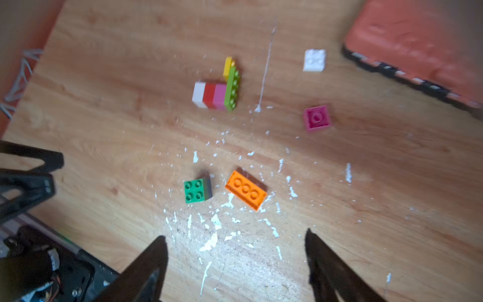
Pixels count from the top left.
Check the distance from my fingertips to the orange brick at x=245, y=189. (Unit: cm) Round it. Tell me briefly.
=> 19cm in a straight line.
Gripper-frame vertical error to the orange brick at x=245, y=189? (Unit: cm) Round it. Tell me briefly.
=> Go 10cm down.
